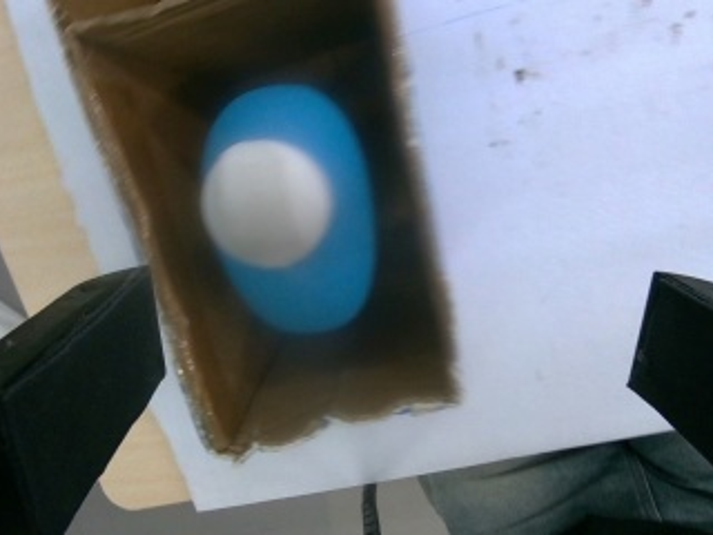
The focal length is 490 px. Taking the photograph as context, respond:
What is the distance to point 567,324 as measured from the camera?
325 mm

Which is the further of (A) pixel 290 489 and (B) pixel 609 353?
(A) pixel 290 489

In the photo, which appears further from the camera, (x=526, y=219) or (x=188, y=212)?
(x=526, y=219)

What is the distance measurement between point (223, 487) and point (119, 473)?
0.284ft

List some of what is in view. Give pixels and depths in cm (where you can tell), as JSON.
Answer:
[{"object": "carton", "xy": [415, 224], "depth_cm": 31.6}, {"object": "bottle", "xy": [339, 277]}]

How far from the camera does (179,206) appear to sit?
7.68 inches

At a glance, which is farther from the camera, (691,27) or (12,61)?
(12,61)

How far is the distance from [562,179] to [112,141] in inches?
10.09

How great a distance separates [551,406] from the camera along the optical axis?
0.340m

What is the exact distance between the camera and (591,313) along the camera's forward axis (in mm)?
323

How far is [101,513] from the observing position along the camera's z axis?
1.158 m

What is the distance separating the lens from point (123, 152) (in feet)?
0.532

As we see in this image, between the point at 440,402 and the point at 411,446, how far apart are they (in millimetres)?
41

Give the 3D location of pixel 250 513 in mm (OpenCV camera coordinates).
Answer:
(-251, 583, 1136)

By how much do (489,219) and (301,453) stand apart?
0.216 metres

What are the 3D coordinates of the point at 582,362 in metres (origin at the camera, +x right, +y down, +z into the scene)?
(0.154, 0.065, 0.331)

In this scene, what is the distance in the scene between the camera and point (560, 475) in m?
0.497

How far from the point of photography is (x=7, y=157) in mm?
340
